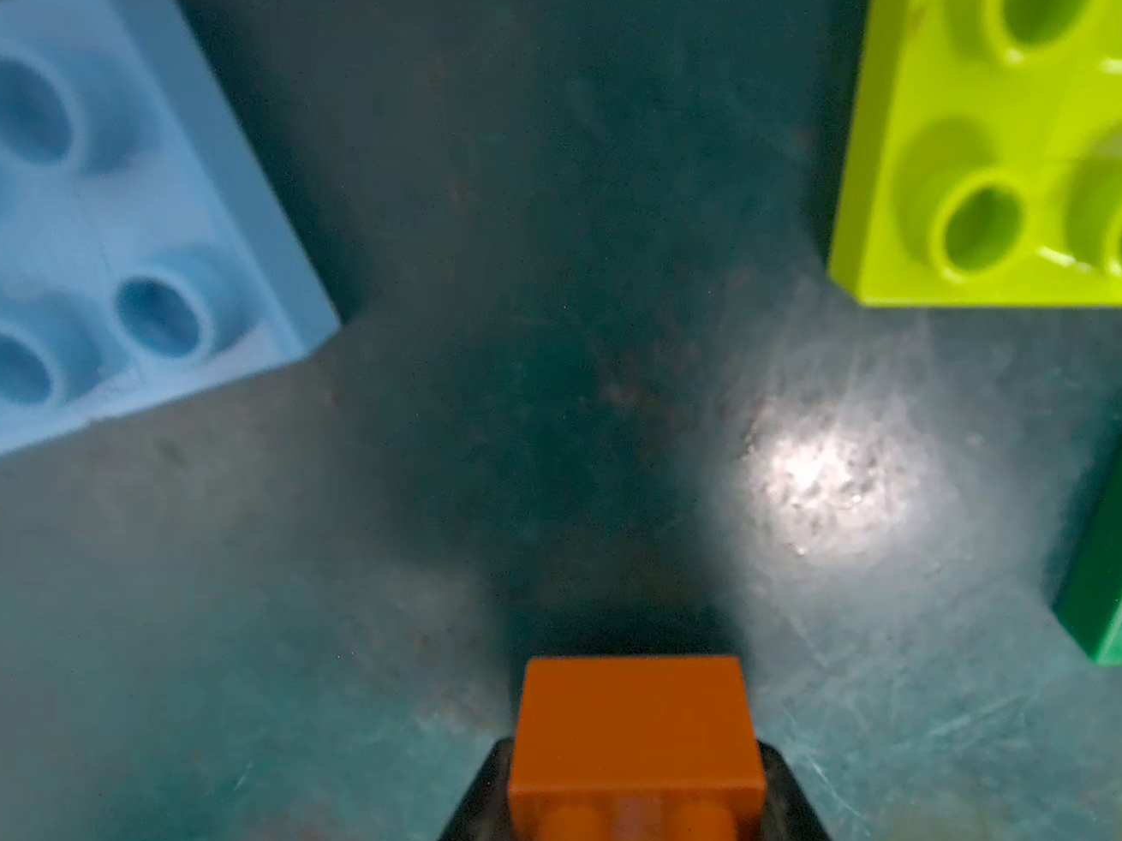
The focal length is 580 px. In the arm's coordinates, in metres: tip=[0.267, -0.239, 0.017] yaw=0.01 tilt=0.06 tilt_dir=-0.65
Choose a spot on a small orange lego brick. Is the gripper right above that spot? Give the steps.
Small orange lego brick: pixel (638, 784)
Going straight down, the gripper lands at: (638, 780)
Error right in the image: about -0.001 m
Error up in the image: about 0.019 m
Image right, in the arm's axes = (cos(yaw), sin(yaw)) = (cos(0.01), sin(0.01)) = (1.000, 0.010)
Image up, in the arm's axes = (-sin(yaw), cos(yaw)) = (-0.010, 1.000)
Move = error right * image right + error up * image up = -0.001 * (1.000, 0.010) + 0.019 * (-0.010, 1.000) = (-0.001, 0.019) m
Goal = tip + move = (0.267, -0.239) + (-0.001, 0.019) = (0.266, -0.220) m
Distance to move = sqrt((-0.001)^2 + 0.019^2) = 0.019 m
Lined up (within 0.02 m)? 0.019 < 0.02, so yes
